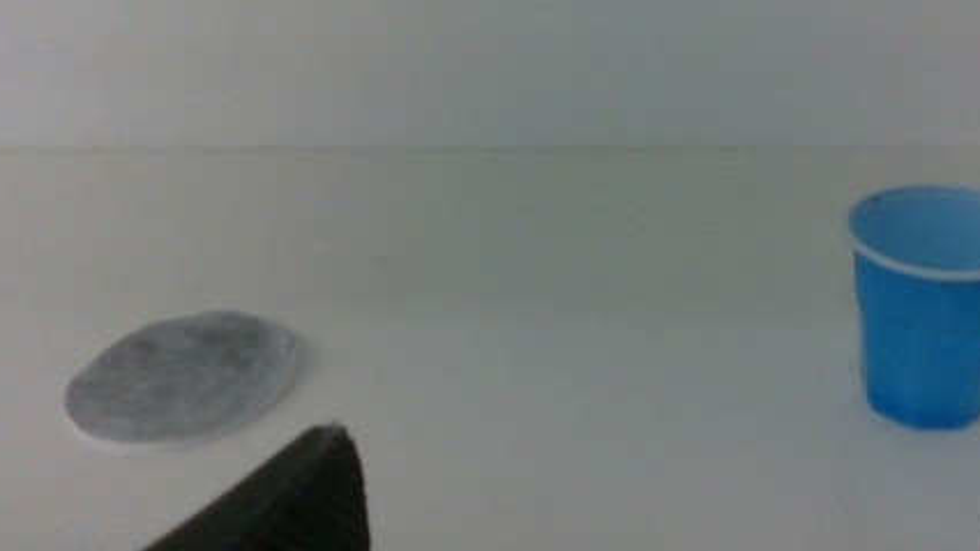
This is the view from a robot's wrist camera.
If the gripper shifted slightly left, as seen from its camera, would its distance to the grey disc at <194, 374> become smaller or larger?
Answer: Smaller.
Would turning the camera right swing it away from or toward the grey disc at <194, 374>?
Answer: Away from.
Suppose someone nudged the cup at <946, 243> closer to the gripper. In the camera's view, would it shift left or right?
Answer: Left.
